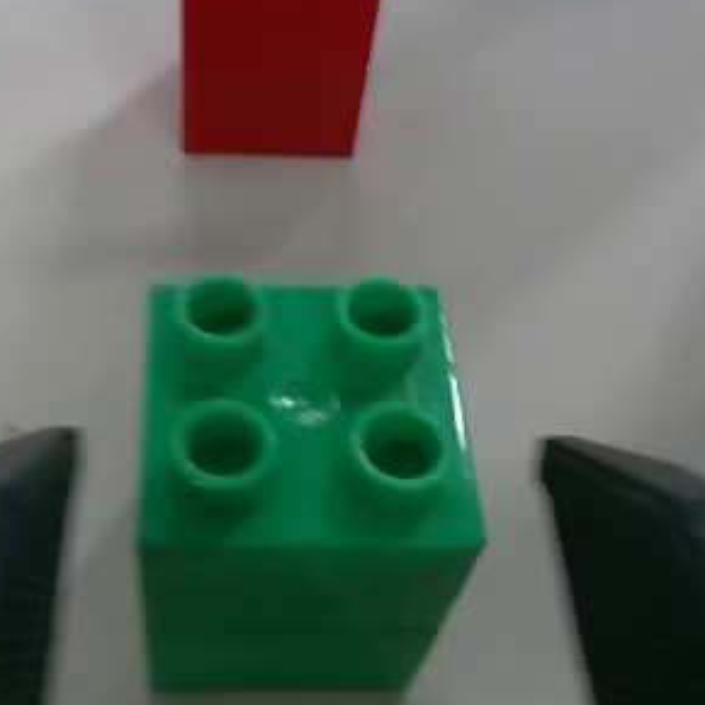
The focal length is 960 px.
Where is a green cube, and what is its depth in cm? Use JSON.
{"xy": [309, 477], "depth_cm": 9.1}
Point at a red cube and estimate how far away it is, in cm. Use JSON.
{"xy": [280, 1], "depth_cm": 15.9}
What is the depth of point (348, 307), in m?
0.099
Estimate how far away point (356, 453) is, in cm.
8.7
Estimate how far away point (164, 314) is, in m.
0.103
